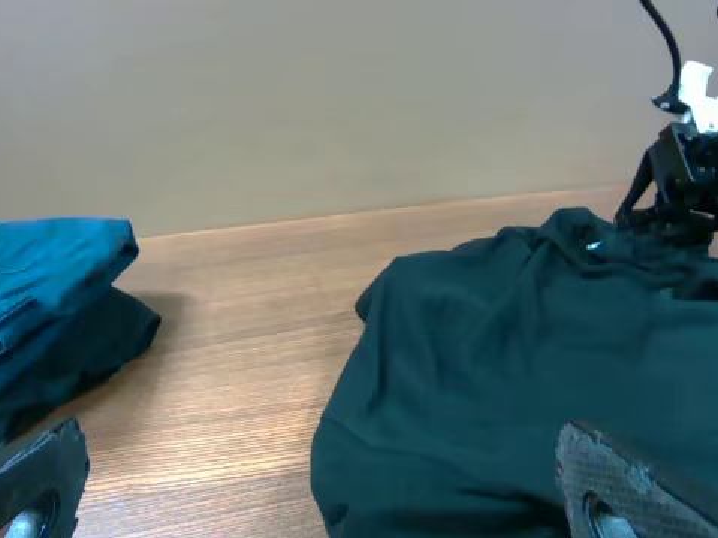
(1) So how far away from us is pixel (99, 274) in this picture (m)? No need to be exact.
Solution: Somewhere near 0.33 m.
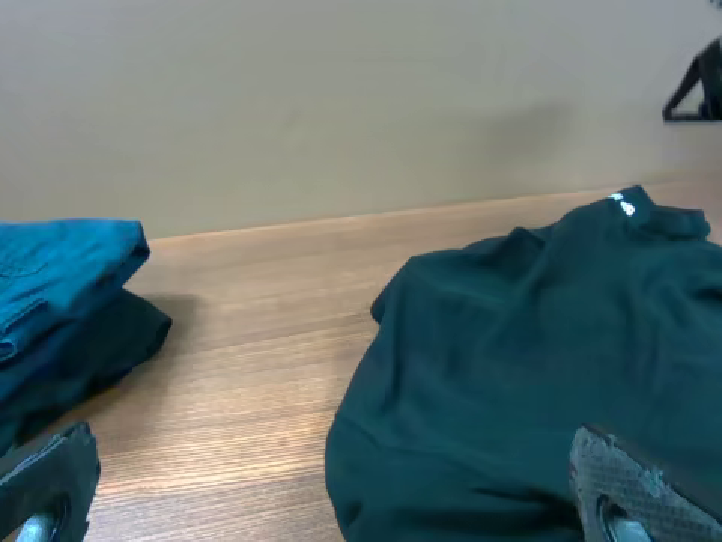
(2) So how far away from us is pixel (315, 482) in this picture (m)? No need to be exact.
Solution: Somewhere near 0.28 m.
